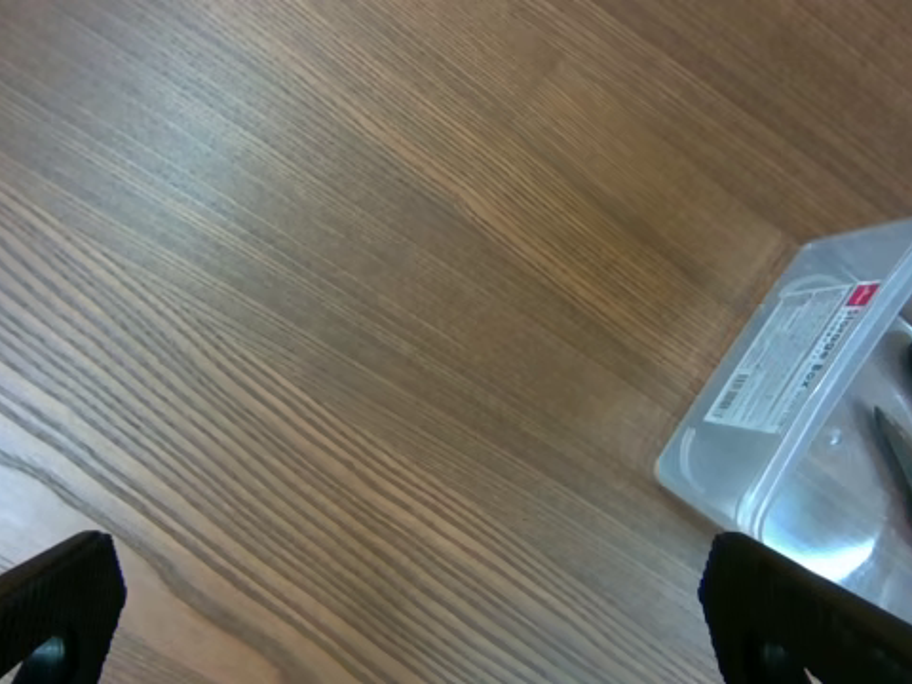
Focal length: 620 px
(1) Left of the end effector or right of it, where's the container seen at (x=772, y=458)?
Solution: right
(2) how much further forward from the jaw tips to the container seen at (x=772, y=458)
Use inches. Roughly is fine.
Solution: approximately 5in
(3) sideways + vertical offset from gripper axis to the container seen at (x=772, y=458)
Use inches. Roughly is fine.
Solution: right by 6in, then down by 3in
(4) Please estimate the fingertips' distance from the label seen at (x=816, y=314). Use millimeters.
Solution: approximately 265mm
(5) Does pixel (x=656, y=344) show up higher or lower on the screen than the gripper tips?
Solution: higher
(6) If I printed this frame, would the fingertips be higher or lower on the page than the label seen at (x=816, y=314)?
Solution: lower
